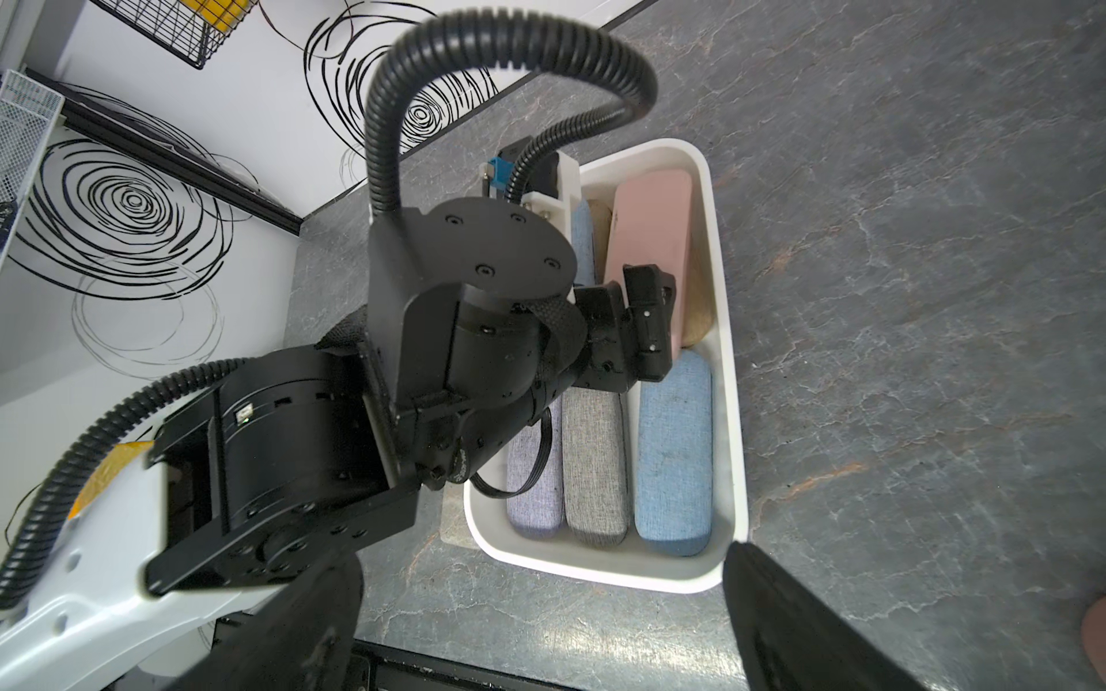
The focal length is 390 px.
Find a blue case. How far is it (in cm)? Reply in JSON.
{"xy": [674, 471], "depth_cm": 31.8}
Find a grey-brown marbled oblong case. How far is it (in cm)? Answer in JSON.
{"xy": [593, 444], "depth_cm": 35.3}
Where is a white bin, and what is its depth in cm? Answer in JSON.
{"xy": [628, 565], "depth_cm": 30.7}
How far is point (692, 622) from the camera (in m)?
0.32
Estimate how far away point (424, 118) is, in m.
0.69
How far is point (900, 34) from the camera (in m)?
0.34
